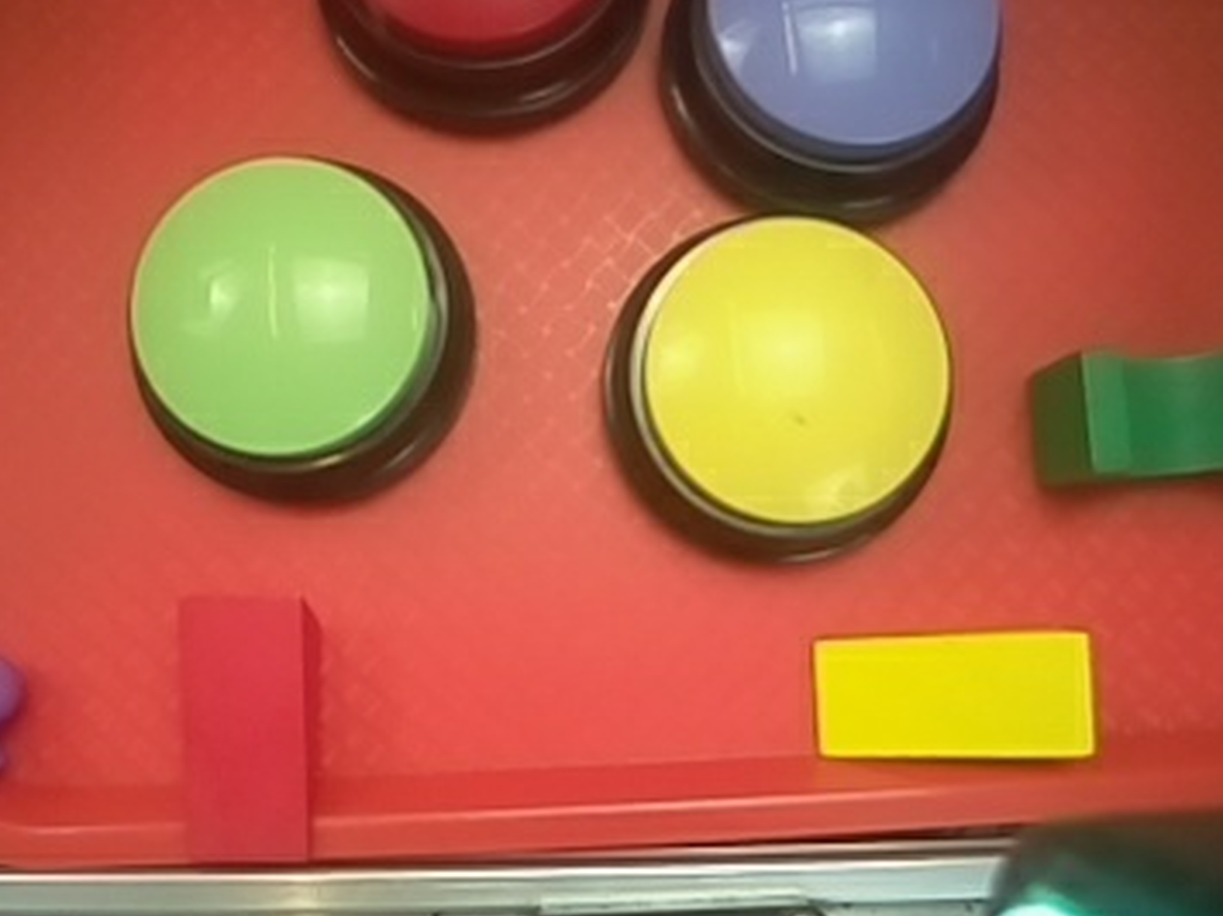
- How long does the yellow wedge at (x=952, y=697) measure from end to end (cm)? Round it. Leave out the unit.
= 7
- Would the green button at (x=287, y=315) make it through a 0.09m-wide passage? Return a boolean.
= True
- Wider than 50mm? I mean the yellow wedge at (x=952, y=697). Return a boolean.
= False
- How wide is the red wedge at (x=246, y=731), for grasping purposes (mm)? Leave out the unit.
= 31
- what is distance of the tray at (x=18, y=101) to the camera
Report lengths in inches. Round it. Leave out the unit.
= 12
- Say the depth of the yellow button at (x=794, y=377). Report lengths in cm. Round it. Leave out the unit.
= 26
